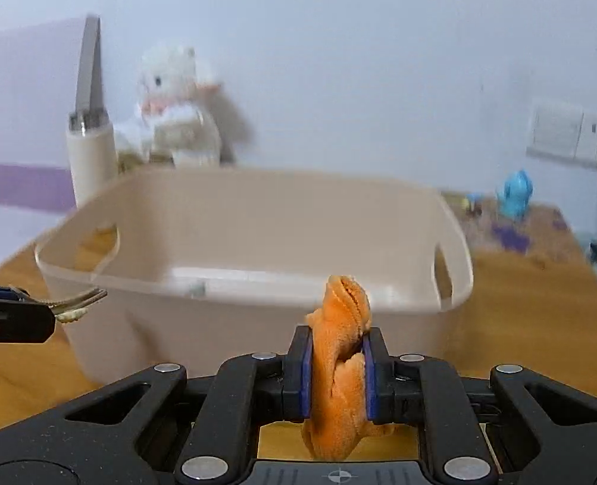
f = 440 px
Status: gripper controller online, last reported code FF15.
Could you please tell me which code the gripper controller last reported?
The gripper controller last reported code FF15.
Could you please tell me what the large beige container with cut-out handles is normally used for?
Storing or carrying things
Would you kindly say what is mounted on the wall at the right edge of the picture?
It looks like a pair of white wall switches or socket plates.
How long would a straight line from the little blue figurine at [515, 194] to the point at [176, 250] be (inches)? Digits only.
18.8
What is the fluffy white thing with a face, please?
A stuffed animal
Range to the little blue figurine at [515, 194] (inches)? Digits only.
23.7
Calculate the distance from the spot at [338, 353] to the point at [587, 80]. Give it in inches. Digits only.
27.0
